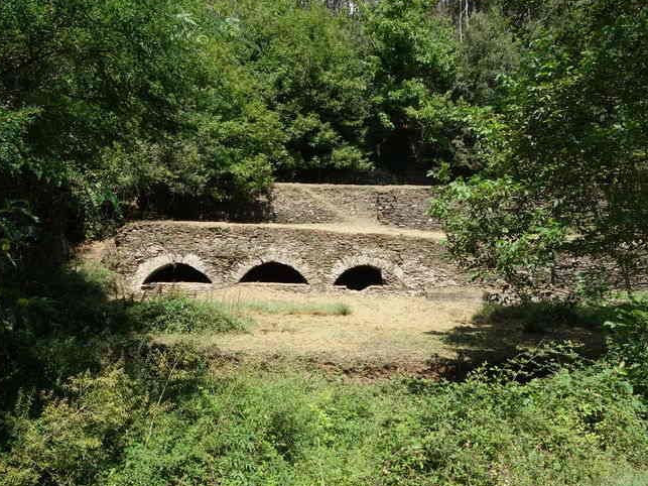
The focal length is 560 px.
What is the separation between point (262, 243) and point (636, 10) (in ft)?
36.3

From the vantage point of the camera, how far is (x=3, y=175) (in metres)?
7.30

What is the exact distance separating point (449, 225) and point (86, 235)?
1066 cm

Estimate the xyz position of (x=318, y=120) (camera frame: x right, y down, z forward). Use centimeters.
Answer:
(-23, -507, 2305)

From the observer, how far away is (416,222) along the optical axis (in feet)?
67.0

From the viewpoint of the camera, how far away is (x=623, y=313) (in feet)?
19.7

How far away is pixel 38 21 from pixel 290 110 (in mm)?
17766

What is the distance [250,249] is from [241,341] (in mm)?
6960

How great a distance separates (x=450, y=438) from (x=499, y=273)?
4506mm

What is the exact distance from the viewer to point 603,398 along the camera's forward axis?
20.1ft

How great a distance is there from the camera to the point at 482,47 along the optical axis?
25683mm

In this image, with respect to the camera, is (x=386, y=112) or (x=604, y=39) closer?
(x=604, y=39)

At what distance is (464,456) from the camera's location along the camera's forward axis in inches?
214

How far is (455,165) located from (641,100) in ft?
61.6

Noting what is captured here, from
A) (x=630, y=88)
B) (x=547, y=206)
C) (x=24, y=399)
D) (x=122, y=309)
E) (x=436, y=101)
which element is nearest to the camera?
(x=24, y=399)

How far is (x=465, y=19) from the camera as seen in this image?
35.3m

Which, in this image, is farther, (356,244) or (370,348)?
(356,244)

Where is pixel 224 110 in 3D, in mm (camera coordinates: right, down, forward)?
(-3578, -4740, 19739)

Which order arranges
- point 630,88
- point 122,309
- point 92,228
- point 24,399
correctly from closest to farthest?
1. point 24,399
2. point 630,88
3. point 122,309
4. point 92,228

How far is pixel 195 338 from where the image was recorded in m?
9.20

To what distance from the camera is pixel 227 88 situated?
18863 millimetres

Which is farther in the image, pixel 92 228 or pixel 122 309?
pixel 92 228

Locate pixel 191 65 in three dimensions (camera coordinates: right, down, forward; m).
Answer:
(-1.92, -2.58, 7.97)
